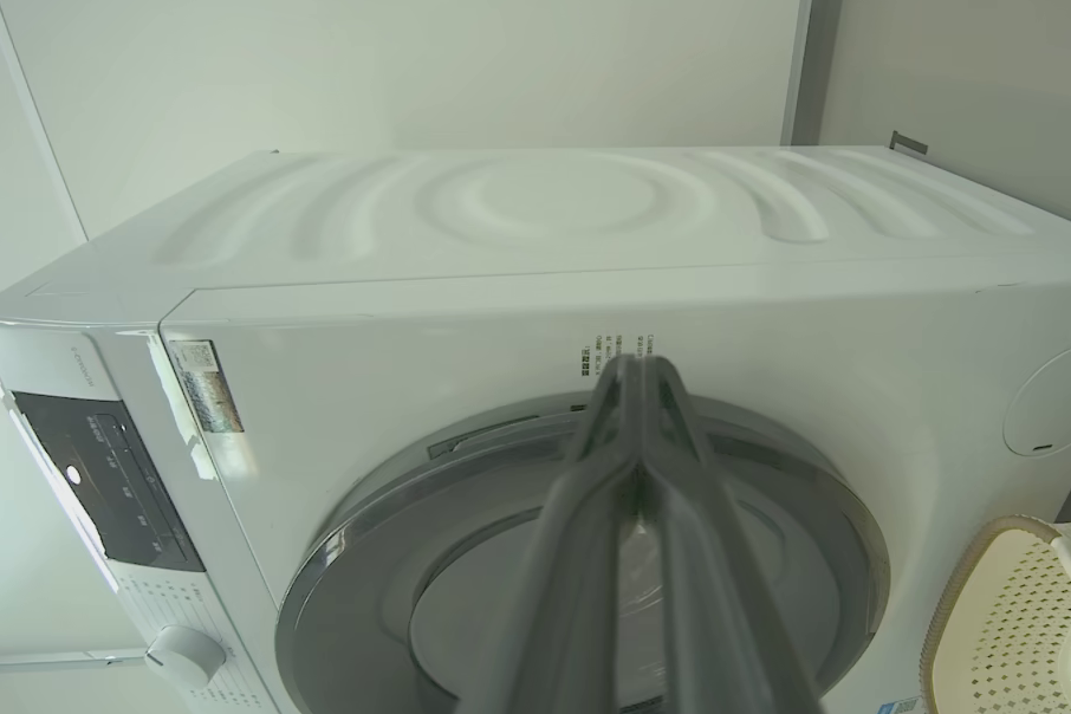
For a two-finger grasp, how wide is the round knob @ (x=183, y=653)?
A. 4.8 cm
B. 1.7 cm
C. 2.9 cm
A
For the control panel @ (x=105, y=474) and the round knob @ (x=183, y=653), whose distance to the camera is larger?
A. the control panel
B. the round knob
B
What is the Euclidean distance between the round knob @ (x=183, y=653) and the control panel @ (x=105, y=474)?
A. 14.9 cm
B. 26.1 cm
A
